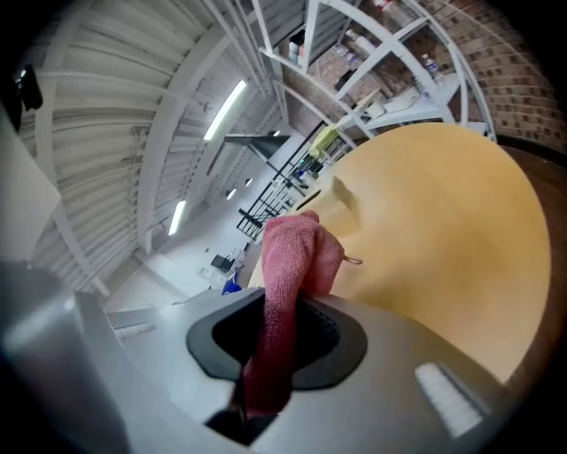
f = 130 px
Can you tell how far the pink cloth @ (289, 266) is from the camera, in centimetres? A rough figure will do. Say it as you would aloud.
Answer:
Nine centimetres.
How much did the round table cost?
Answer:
The photo can't show that.
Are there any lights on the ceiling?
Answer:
Yes, there are long bright lights on the ceiling.
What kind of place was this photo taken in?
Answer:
It is a large indoor space with a high, ribbed ceiling and a brick wall.
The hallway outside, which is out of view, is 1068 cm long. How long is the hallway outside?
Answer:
1068 cm
